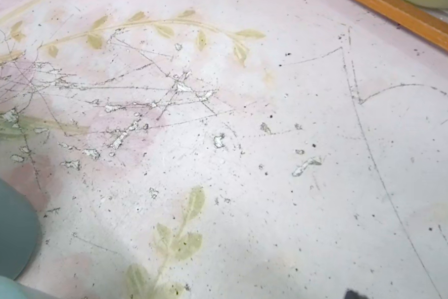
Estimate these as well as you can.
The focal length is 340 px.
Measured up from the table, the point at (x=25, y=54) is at 0 inches.
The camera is 9 inches above the table.
